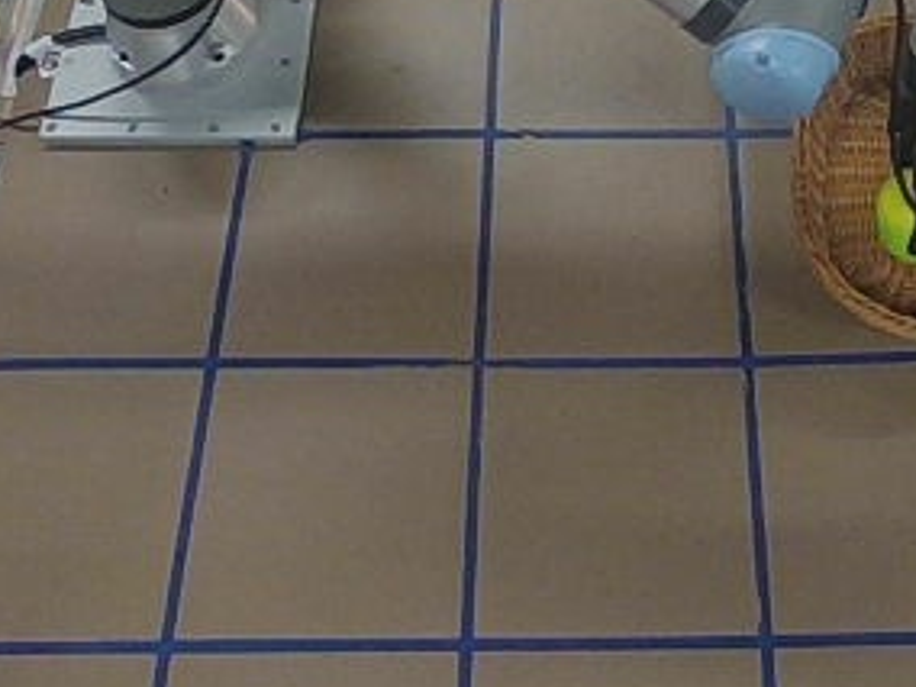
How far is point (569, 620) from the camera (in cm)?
95.4
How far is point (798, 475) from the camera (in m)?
1.011
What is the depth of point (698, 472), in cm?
101.4
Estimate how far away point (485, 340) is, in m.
1.078
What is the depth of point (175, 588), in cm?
97.2
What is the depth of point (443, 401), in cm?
104.6
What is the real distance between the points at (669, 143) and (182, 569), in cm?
58.1
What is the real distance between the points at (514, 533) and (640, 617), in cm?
12.4
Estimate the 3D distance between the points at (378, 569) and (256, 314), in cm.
26.3
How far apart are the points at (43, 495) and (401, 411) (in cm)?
30.6
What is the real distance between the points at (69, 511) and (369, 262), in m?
0.327
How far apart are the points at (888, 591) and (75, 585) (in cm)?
66.2
